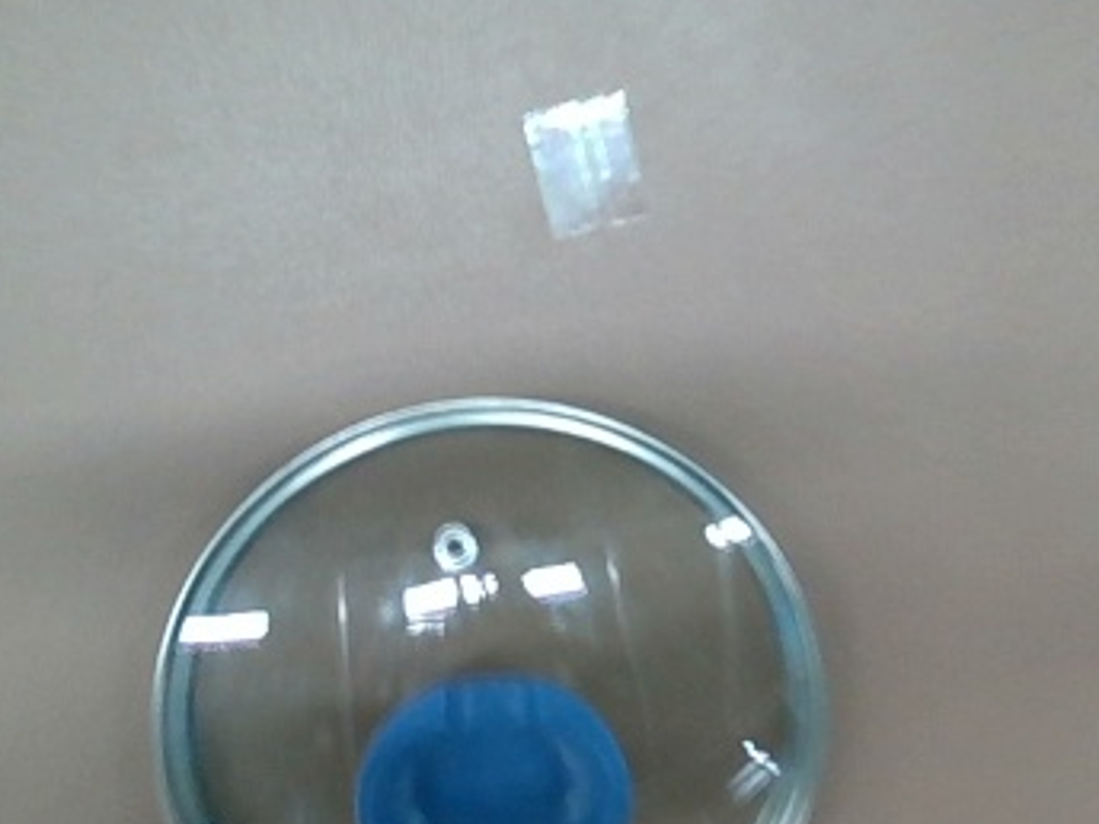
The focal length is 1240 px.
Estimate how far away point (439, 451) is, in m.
0.308
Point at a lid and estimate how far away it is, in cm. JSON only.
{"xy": [487, 710], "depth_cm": 26.7}
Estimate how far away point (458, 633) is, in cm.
31.8
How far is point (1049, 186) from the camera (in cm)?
31.2
